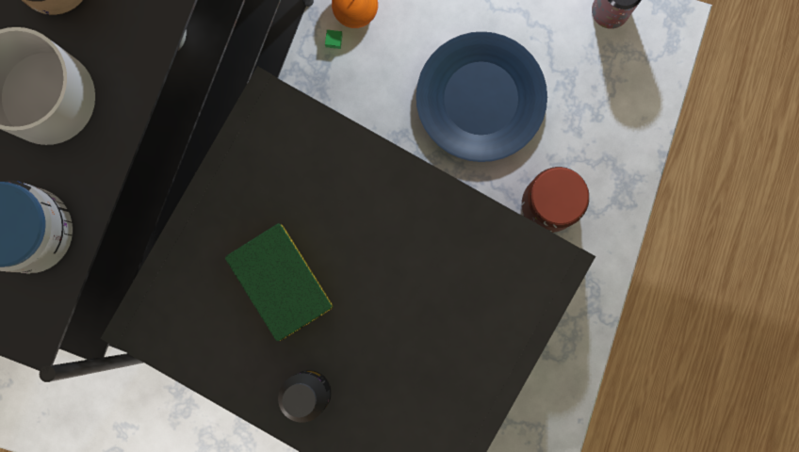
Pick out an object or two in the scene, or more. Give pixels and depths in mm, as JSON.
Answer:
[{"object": "sponge", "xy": [279, 282], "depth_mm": 1362}, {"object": "block", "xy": [334, 39], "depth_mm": 1906}]

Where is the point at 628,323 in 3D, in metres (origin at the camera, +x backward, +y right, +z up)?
(-2.619, 0.431, -0.183)

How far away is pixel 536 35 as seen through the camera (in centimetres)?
192.5

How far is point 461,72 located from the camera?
191.9 cm

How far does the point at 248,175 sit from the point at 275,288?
12.1cm

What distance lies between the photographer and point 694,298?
2620 millimetres

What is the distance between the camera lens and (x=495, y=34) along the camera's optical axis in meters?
1.904

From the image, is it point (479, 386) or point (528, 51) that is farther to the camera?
point (528, 51)

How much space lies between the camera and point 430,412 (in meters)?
1.380

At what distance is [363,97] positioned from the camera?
1922 mm

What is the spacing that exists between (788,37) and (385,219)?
1505 mm

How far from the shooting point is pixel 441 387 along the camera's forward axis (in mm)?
1381

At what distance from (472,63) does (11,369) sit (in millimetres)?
757

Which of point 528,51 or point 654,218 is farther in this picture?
point 654,218

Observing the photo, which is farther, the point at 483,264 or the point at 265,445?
the point at 265,445

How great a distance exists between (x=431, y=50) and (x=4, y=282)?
32.45 inches

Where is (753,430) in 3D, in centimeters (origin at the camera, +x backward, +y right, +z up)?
(-260.5, 66.0, -38.3)

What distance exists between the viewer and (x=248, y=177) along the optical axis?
4.579 ft
